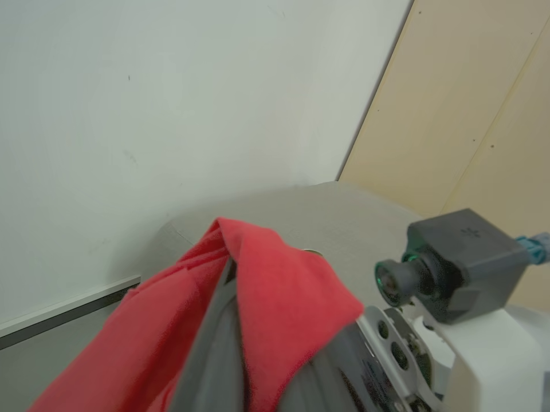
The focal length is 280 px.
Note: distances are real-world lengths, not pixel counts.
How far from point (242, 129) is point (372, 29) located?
84.3cm

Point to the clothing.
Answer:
[283, 286]

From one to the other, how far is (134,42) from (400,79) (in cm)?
106.6

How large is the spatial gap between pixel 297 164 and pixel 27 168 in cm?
98.1

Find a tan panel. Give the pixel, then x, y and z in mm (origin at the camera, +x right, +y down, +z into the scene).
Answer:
(484,103), at (682, -336, 964)

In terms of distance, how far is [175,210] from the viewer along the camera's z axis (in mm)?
779

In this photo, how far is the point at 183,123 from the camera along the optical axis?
0.69 metres

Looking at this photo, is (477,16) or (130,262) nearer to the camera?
(130,262)

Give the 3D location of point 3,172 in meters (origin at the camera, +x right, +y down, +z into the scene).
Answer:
(-0.454, -0.058, 0.418)

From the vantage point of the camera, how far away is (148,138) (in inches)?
24.33

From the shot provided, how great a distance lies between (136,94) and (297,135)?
70.1 centimetres

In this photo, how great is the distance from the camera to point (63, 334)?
2.029 ft

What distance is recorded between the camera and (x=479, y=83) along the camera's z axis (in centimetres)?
96.8

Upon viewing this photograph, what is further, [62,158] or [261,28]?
[261,28]

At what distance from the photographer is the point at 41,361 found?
0.56 metres

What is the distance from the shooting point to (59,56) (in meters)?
0.42

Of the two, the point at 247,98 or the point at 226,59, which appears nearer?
the point at 226,59

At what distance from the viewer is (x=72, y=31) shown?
0.43m

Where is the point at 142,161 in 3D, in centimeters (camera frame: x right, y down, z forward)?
(-31.1, -10.6, 63.1)
